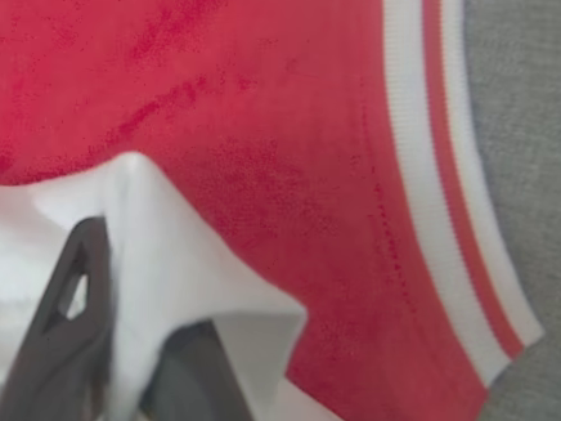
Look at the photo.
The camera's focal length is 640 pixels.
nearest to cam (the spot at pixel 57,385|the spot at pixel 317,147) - The spot at pixel 57,385.
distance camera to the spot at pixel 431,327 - 14.7cm.
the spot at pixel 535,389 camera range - 14.4cm.
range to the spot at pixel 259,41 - 14.9cm.
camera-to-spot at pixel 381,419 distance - 15.3cm.
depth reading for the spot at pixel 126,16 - 16.0cm.
